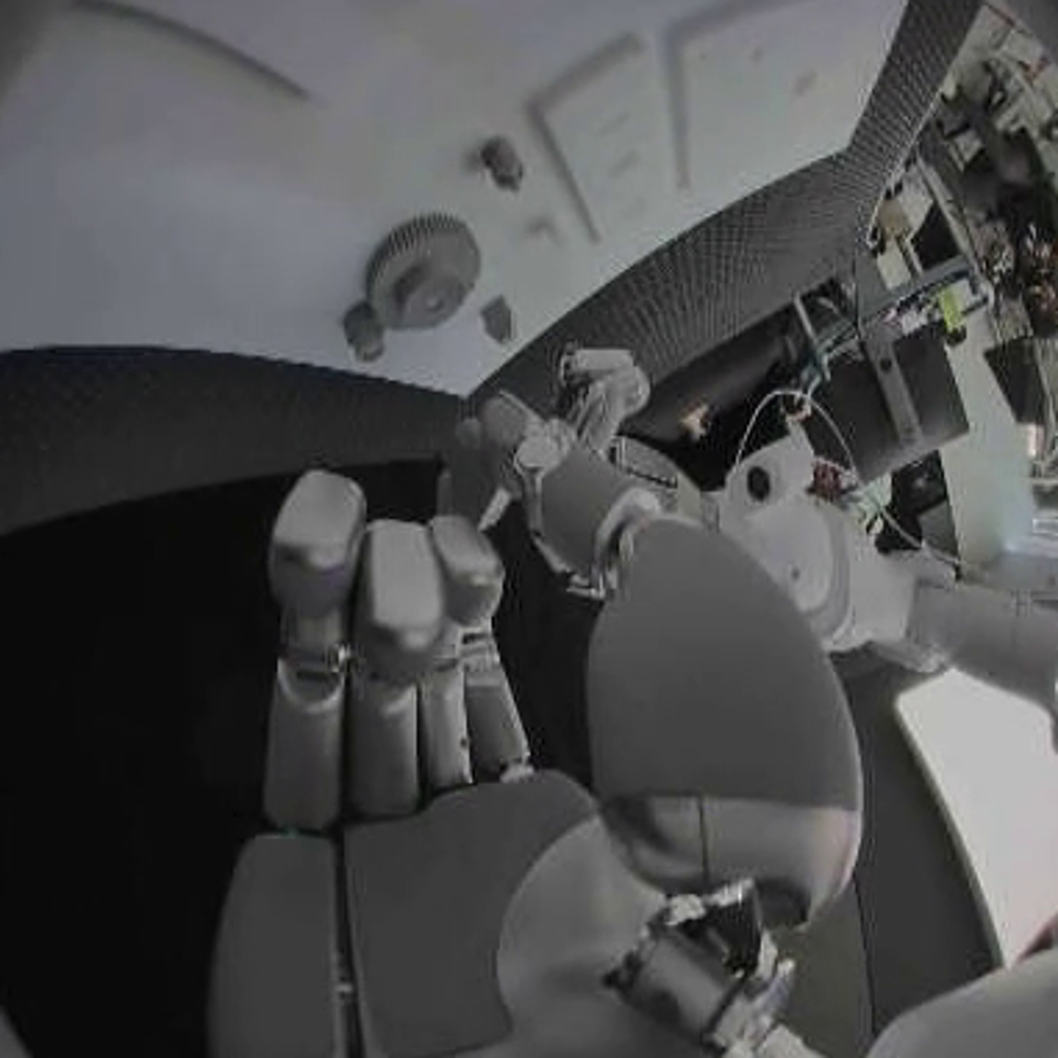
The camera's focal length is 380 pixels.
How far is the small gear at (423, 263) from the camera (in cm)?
15.9
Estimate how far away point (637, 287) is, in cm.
30.3
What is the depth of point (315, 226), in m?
0.115
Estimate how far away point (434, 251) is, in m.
0.149
